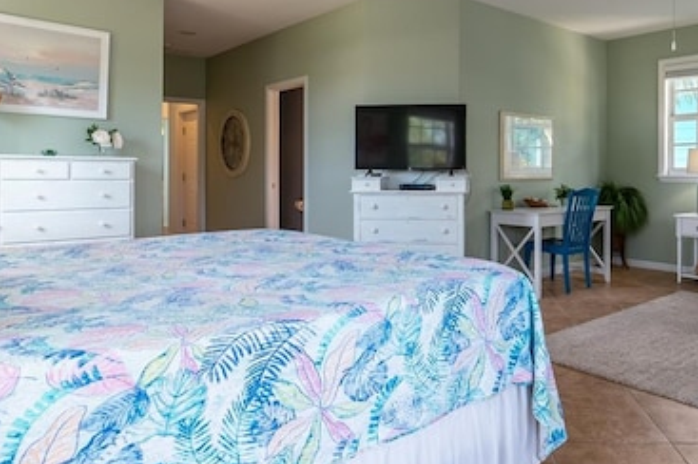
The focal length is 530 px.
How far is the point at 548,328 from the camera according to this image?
364 centimetres

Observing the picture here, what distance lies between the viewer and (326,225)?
17.4 ft

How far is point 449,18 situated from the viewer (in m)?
4.41

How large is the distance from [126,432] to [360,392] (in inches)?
20.3

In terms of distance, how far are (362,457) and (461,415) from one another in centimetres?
37

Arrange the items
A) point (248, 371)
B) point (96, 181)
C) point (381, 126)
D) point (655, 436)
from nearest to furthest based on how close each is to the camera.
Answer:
point (248, 371) < point (655, 436) < point (96, 181) < point (381, 126)

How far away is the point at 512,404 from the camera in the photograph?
1773 millimetres

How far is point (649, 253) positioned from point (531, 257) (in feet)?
5.49

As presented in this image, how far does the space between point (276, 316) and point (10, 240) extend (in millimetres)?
3039

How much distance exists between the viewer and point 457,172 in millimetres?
4580

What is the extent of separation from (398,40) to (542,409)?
3.64 metres

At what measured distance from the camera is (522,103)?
5005 mm

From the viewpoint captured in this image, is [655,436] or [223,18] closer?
[655,436]

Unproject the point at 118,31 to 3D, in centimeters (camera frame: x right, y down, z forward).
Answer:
(-180, -162, 436)

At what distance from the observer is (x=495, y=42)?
186 inches

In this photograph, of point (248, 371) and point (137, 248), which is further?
point (137, 248)

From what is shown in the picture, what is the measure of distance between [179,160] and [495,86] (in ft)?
17.6

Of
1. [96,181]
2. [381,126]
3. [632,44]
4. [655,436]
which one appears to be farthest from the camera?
[632,44]

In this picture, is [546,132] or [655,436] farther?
[546,132]

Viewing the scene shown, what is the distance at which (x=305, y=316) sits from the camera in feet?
4.24

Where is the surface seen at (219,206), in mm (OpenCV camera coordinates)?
(-1604, -367, 7093)

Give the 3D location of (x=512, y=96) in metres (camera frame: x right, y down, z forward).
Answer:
(1.63, -1.34, 4.91)

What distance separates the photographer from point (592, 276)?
533 centimetres
